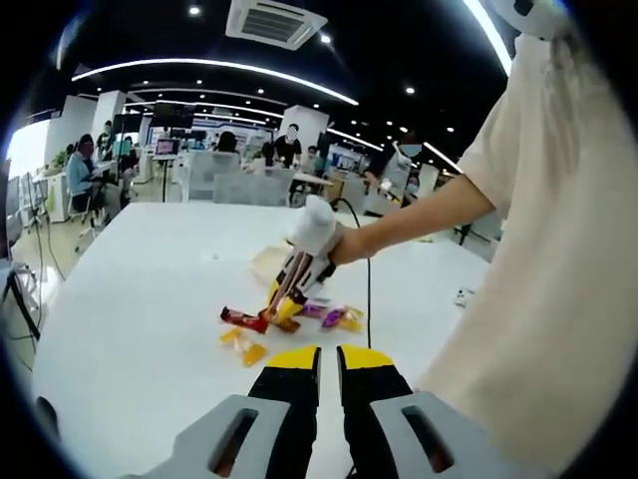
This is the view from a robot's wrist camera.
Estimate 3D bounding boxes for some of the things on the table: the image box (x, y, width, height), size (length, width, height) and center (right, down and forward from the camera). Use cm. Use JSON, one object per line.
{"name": "purple candy packet", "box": [322, 308, 24, 20], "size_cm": [5.7, 2.5, 2.0], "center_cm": [3.1, 17.6, 43.9]}

